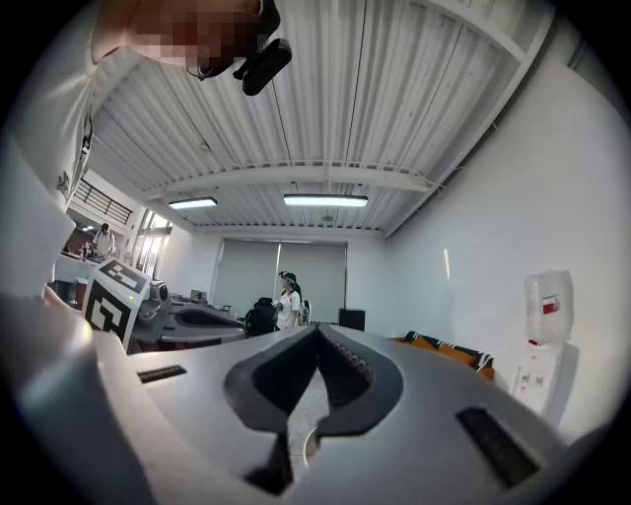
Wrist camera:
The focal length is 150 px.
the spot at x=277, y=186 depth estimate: 240.5 cm
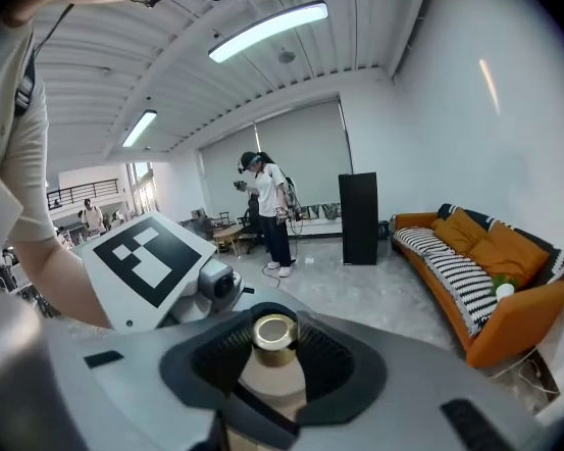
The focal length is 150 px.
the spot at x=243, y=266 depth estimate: 237.6 cm
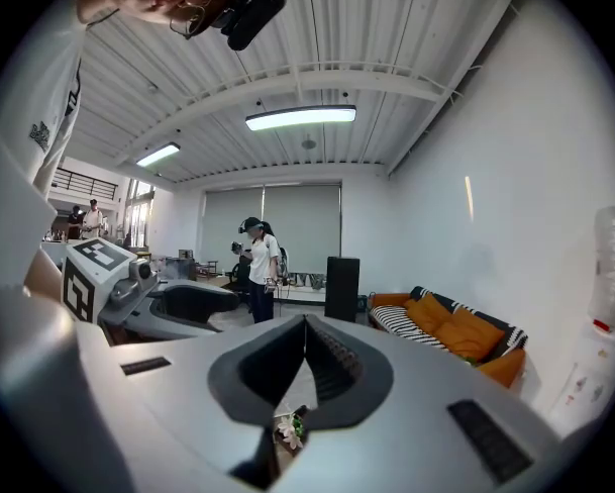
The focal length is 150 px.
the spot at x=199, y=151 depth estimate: 230.7 cm
